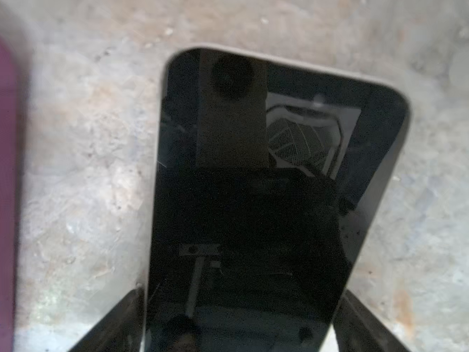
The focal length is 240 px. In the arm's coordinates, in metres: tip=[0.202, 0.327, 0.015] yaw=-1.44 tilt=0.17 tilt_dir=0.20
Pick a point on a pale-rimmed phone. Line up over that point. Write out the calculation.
Pale-rimmed phone: at (273, 196)
Going straight down, the gripper lands at: (231, 304)
Offset right in the image: about 0.015 m
Offset up in the image: about 0.043 m
Image right, in the arm's axes = (cos(yaw), sin(yaw)) = (cos(-1.44), sin(-1.44)) = (0.130, -0.991)
Image up, in the arm's axes = (-sin(yaw), cos(yaw)) = (0.991, 0.130)
Move = offset right * image right + offset up * image up = 0.015 * (0.130, -0.991) + 0.043 * (0.991, 0.130) = (0.045, -0.009) m
Target = tip + move = (0.202, 0.327) + (0.045, -0.009) = (0.247, 0.318) m
Distance to move = sqrt(0.045^2 + (-0.009)^2) = 0.046 m
Already lined up (within 0.02 m)? 0.046 >= 0.02, so no
